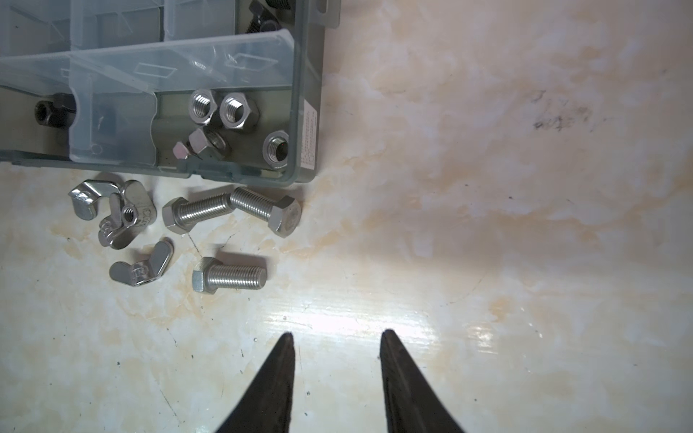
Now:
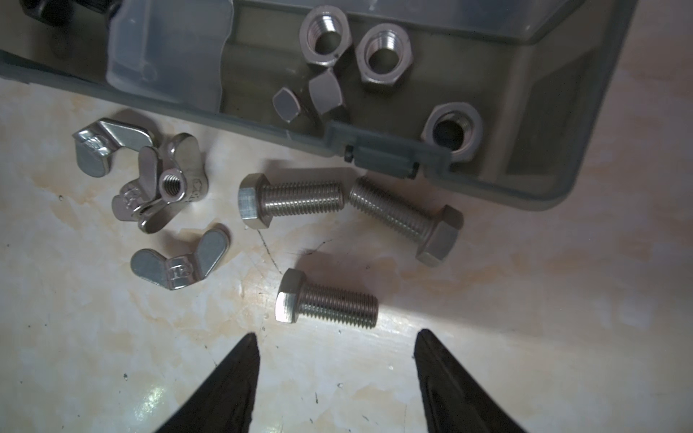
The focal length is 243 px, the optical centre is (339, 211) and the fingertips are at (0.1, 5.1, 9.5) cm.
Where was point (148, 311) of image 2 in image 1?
[129, 310]
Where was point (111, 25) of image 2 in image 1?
[71, 125]
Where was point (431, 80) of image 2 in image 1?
[273, 118]
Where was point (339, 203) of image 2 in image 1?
[226, 207]
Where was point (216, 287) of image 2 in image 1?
[169, 283]
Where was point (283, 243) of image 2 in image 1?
[206, 243]
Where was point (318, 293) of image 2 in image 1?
[221, 270]
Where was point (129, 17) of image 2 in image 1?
[81, 117]
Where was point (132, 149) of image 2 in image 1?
[106, 197]
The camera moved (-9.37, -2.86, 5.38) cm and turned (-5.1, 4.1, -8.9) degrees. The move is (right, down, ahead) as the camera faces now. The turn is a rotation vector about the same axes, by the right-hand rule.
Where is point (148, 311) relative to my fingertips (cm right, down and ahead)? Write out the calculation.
Match in image 1: (129, 310)
Lens distortion: small
With the camera's turn undone = (129, 310) rotated by (5.1, -4.1, 8.9) degrees = (91, 256)
Shift in x = 91 - 148 = -57 px
Pixels from centre = 91 - 339 = -248 px
Depth = (focal length * move right - pixels from centre * move ahead) / shift = (243 * (-9.37) - (-248) * 5.38) / (-57) = (-2276.91 - (-1334.24)) / (-57) = -942.67 / (-57) = 16.5 cm
Right of the camera: about -12.9 cm
Down from the camera: about 6.3 cm
From the fingertips = (right, down, depth) - fingertips = (-12.9, 6.3, 16.5) - (0.1, 5.1, 9.5) = (-13.0, 1.2, 7.0) cm
Between the fingers? no
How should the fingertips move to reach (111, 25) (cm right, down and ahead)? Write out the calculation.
Match in image 1: (71, 125)
Lens distortion: small
With the camera's turn undone = (71, 125) rotated by (5.1, -4.1, 8.9) degrees = (36, 42)
Shift in x = 36 - 111 = -75 px
Pixels from centre = 36 - 339 = -303 px
Depth = (focal length * move right - pixels from centre * move ahead) / shift = (243 * (-9.37) - (-303) * 5.38) / (-75) = (-2276.91 - (-1630.14)) / (-75) = -646.77 / (-75) = 8.6 cm
Right of the camera: about -8.1 cm
Down from the camera: about -6.1 cm
From the fingertips = (right, down, depth) - fingertips = (-8.1, -6.1, 8.6) - (0.1, 5.1, 9.5) = (-8.2, -11.2, -0.9) cm
Between the fingers? no
